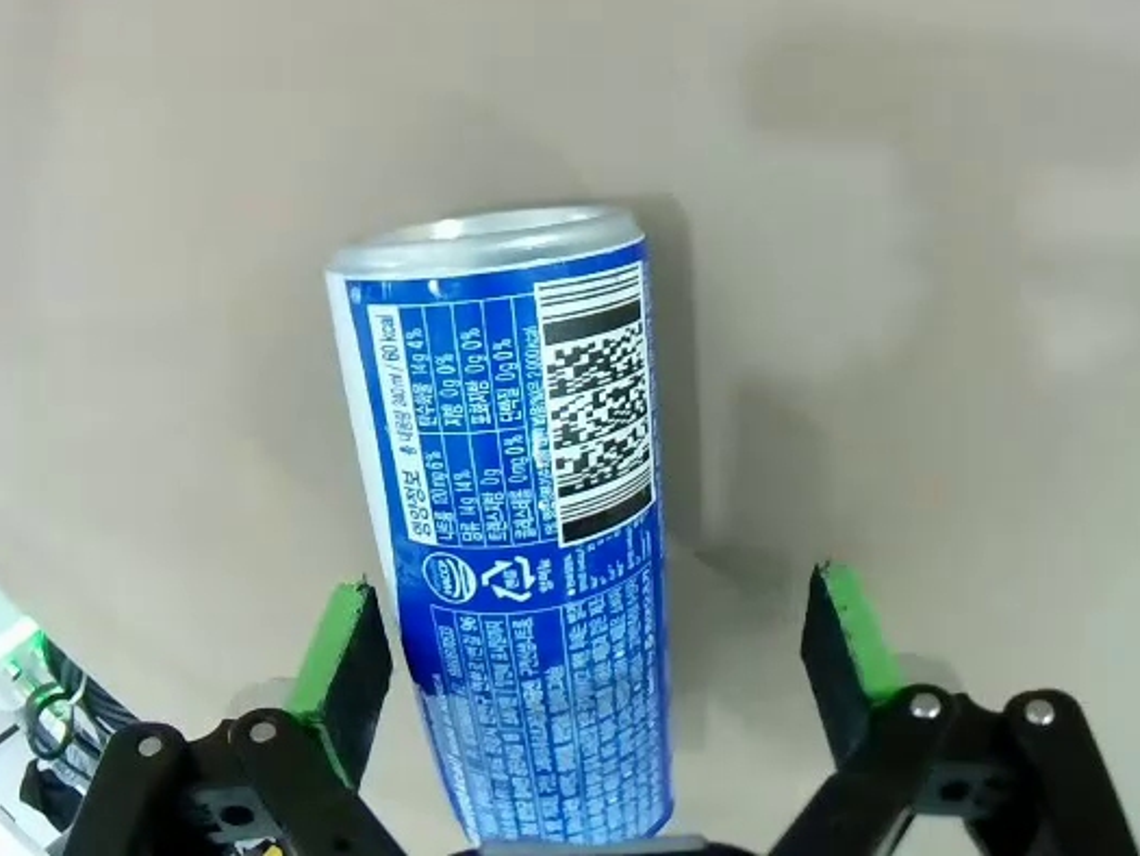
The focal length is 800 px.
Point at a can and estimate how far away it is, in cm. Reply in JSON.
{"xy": [517, 555], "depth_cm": 12.4}
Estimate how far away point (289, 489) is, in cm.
20.2
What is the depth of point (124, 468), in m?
0.226
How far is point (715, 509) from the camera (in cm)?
16.3
